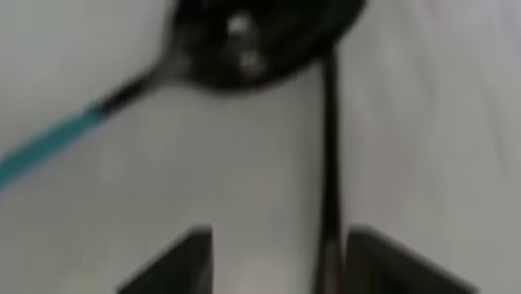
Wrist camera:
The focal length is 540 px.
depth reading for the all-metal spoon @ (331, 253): 15.5 centimetres
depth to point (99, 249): 14.8 centimetres
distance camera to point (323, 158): 15.4 centimetres
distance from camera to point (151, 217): 14.9 centimetres
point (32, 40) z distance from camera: 14.2 centimetres
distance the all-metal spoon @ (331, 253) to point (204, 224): 3.7 centimetres
